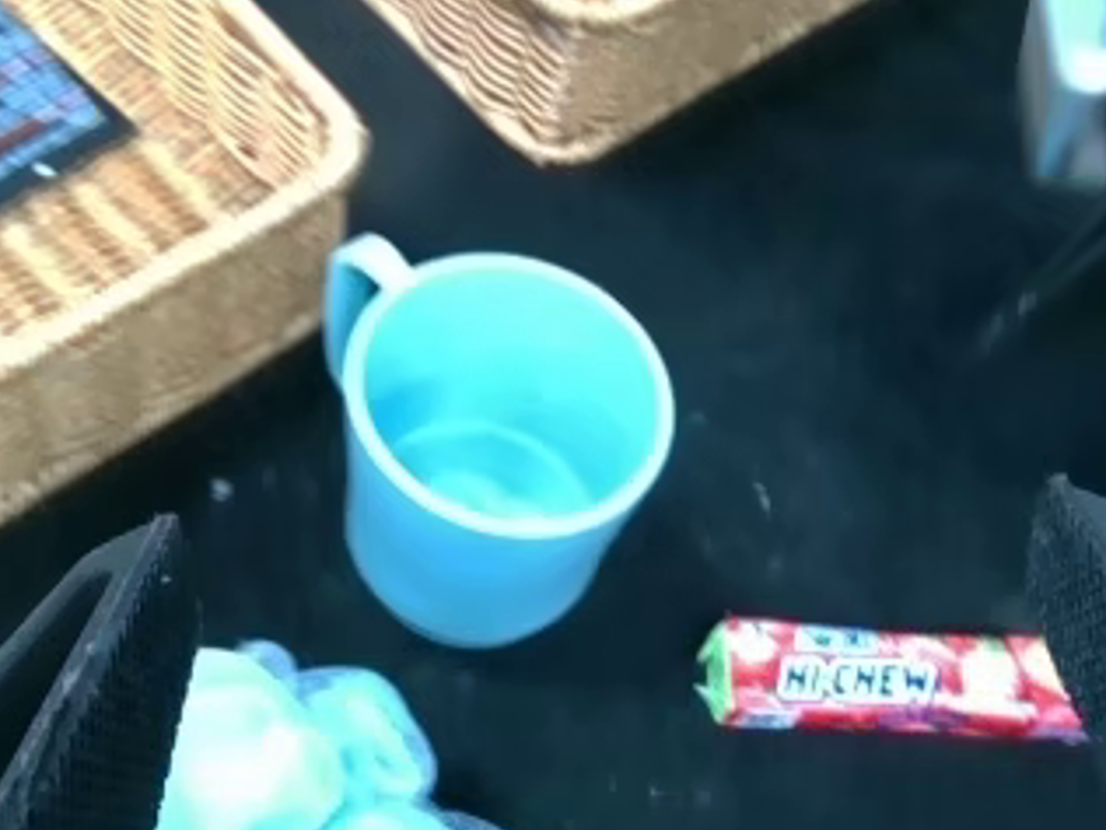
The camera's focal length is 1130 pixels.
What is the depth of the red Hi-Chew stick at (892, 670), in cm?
33.7
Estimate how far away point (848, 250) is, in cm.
43.4
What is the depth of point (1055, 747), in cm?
35.7
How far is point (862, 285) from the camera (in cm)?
42.9
